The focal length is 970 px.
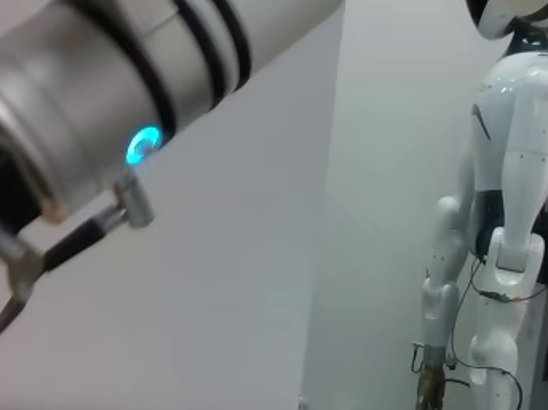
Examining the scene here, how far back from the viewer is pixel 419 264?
260.5cm

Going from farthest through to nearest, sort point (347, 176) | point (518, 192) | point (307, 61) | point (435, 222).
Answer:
point (347, 176) > point (435, 222) > point (518, 192) > point (307, 61)

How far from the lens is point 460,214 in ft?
7.38

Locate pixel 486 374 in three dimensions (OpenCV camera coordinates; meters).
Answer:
(0.404, 0.323, 1.836)

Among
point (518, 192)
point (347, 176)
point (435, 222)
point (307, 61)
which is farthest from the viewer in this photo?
point (347, 176)

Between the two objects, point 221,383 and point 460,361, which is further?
point 460,361

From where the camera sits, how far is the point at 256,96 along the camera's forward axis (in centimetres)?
78.0

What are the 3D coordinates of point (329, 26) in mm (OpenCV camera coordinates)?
(44, -139, 770)

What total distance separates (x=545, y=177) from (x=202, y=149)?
120.6 centimetres

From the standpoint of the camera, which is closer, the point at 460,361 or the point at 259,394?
the point at 259,394

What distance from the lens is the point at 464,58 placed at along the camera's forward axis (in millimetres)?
2545

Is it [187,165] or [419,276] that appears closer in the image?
[187,165]

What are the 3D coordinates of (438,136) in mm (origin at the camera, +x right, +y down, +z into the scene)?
(431, -180, 2569)

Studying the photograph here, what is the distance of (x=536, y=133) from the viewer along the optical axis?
187.4 centimetres

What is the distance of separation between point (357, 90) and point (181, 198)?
6.061 ft

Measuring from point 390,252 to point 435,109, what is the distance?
39.7 centimetres

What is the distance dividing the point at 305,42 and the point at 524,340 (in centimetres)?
145.8

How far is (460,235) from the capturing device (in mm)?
2263

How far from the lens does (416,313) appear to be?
2.62 meters

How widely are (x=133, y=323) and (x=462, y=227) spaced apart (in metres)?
1.55

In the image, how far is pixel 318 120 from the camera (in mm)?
780

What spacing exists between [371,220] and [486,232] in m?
0.63

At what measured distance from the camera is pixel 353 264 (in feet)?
8.63
